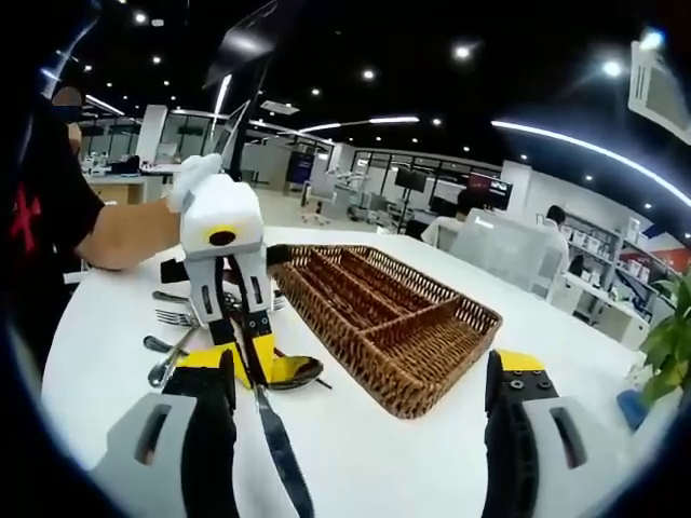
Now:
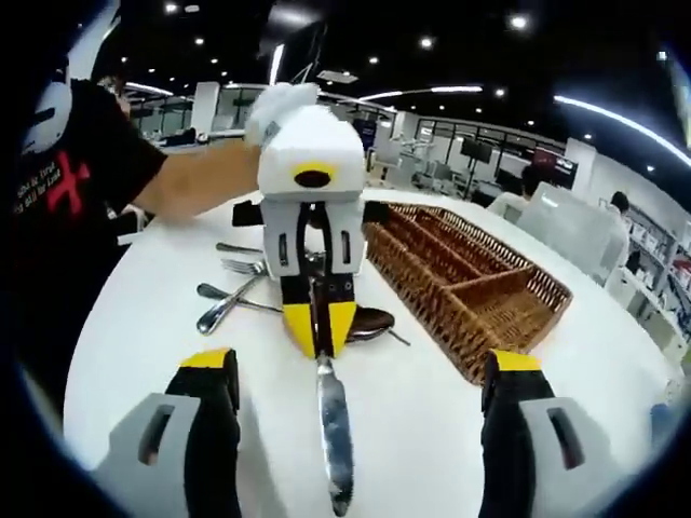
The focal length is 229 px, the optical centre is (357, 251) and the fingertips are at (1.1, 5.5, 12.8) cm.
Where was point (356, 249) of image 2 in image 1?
[265, 291]
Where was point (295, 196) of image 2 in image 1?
[210, 253]
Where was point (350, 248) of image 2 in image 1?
[260, 290]
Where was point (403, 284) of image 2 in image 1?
[324, 328]
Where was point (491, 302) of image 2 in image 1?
[415, 337]
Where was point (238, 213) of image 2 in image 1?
[165, 270]
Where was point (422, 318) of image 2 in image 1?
[343, 361]
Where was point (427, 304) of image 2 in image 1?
[346, 348]
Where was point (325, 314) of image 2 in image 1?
[251, 348]
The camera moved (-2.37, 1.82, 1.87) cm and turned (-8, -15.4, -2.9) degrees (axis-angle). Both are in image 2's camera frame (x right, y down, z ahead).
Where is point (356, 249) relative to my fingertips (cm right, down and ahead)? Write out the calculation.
Same point in image 1: (265, 291)
Lens distortion: too large to triangulate
Estimated depth ≈ 17.9 cm
Right of the camera = (x - centre x) * depth / focal length = (356 - 357) * 17.9 / 229 = -0.1 cm
Down from the camera = (y - centre y) * depth / focal length = (249 - 251) * 17.9 / 229 = -0.2 cm
Offset = (right, down, depth) - fingertips = (-0.1, -0.2, 17.9) - (1.1, 5.5, 12.8) = (-1.2, -5.7, 5.1) cm
If I closed now, would that point be between the fingertips? no
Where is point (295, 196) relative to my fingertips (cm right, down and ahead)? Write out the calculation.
Same point in image 1: (210, 253)
Lens distortion: too large to triangulate
Estimated depth ≈ 15.6 cm
Right of the camera ≈ -4.4 cm
Down from the camera ≈ -3.9 cm
Offset = (right, down, depth) - fingertips = (-4.4, -3.9, 15.6) - (1.1, 5.5, 12.8) = (-5.5, -9.4, 2.8) cm
If I closed now, would that point be between the fingertips? no
